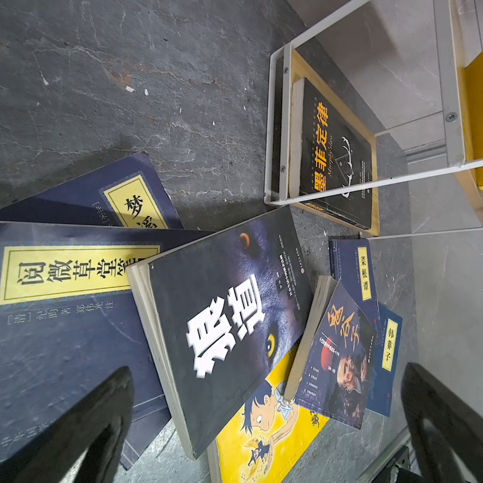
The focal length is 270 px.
Input: side-to-side offset of the dark portrait book seen at (222,294) from fingertips
[centimeters]
Output: Left 3.8 centimetres
Input: side-to-side offset of the black book seen at (330,155) from fingertips
[centimeters]
Output: Right 8.9 centimetres
Input: Please report the up or down distance, in the wrist camera image, between the gripper's pointing line and the black book seen at (330,155). [centimeters]
Output: Up 0.5 centimetres
Input: Report the distance the black book seen at (330,155) lies ahead of the fingertips along the gripper's heading. [centimeters]
Output: 31.7 centimetres
Input: Along the line the hand is pointing, how far ahead of the fingertips does the dark portrait book seen at (222,294) lie? [centimeters]
Output: 12.5 centimetres
